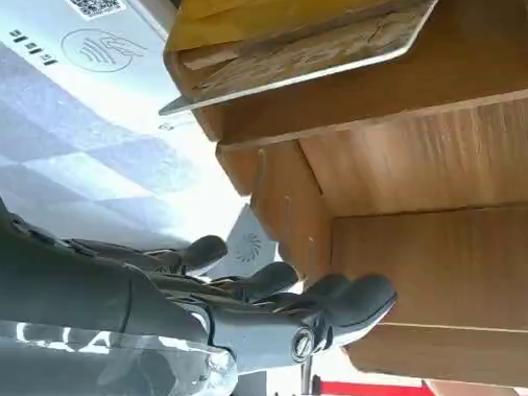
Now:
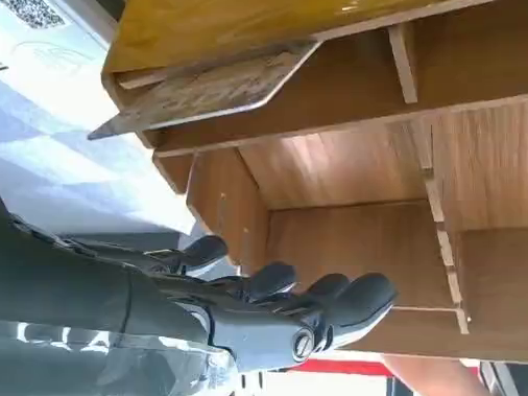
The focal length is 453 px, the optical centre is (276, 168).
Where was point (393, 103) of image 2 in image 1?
[525, 75]
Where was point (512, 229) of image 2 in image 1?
out of view
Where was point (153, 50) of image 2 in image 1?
[225, 24]
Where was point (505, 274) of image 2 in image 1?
out of view
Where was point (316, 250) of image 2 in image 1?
[390, 262]
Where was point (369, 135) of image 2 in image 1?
[458, 129]
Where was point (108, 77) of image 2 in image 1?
[171, 56]
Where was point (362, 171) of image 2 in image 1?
[445, 172]
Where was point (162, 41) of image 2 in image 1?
[235, 14]
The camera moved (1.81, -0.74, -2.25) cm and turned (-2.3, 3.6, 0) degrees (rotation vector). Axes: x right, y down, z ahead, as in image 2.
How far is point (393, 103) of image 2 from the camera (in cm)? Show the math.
Match in image 1: (525, 75)
Lens distortion: small
Corrected for the turn = (525, 75) rotated by (2.3, -3.6, 0) degrees = (491, 59)
Parallax in x = 491 - 393 = 98 px
Pixels from centre = 491 - 276 = 215 px
Depth = (focal length * move right - pixels from centre * move ahead) / parallax = (453 * 1.81 - 215 * (-2.25)) / 98 = (819.93 - (-483.75)) / 98 = 1303.68 / 98 = 13.3 cm
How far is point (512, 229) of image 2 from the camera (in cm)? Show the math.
Match in image 1: out of view, so can't triangulate
Estimated depth: about 21.6 cm
